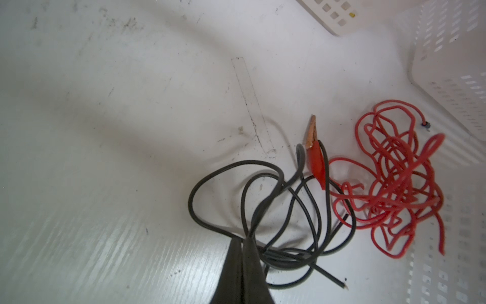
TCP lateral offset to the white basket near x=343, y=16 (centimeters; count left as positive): -10
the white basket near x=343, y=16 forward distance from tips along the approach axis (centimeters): 13
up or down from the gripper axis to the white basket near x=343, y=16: up
